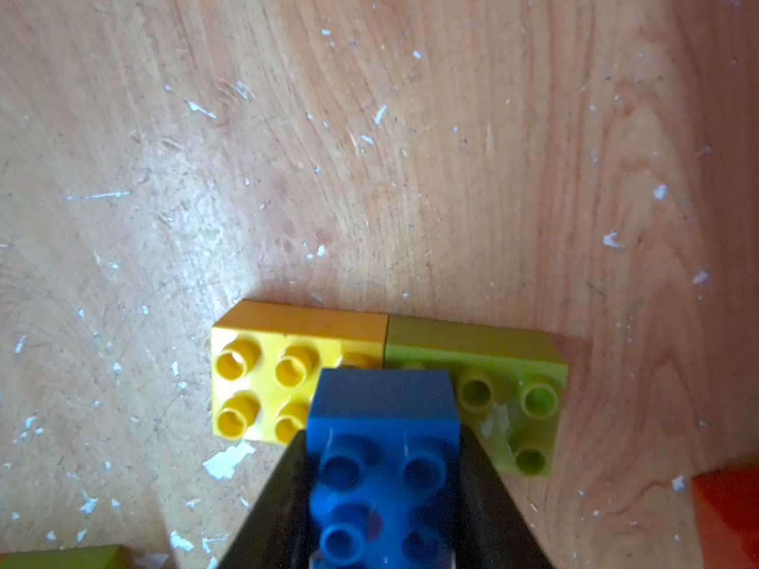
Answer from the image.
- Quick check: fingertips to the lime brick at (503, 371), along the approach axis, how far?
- Still 1.6 cm.
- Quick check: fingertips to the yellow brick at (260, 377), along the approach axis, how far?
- Still 1.9 cm.
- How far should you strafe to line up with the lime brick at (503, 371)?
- Best guess: 3.1 cm right.
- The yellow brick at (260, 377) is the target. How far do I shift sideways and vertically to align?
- Translate 3.6 cm left and 0.4 cm up.
